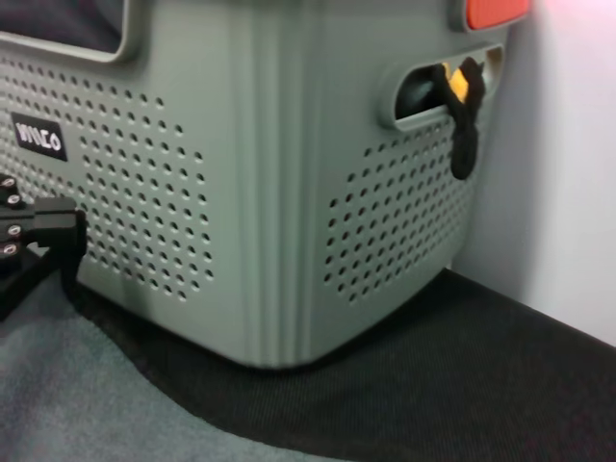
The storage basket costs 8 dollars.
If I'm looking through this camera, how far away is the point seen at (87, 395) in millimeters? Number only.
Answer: 286
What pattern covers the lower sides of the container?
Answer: Rows of small round holes
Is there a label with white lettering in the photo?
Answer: Yes, there is
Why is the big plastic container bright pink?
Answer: The container isn't pink; it's a grayish green.
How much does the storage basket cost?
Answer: The storage basket costs 8 dollars.
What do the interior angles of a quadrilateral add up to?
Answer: They add up to 360 degrees.
